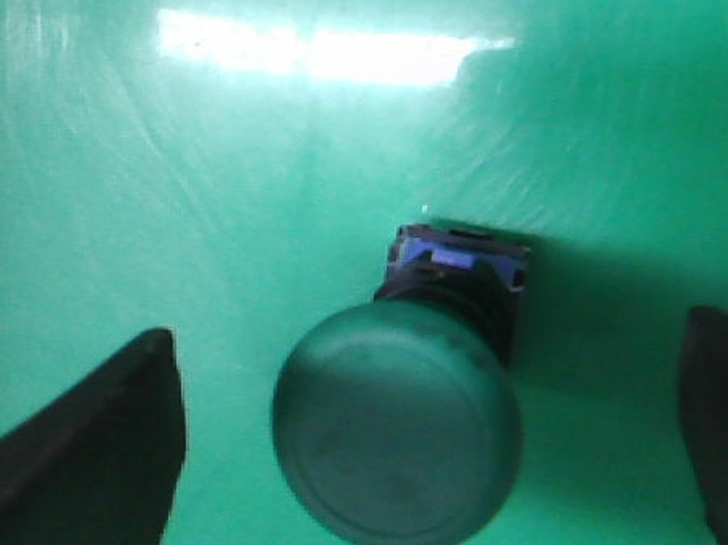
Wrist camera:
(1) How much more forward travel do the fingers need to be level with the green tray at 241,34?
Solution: Roughly 102 mm.
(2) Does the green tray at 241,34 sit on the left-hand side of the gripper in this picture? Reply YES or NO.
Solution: YES
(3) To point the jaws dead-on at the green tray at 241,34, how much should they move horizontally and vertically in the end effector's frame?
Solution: 49 mm left and 30 mm up.
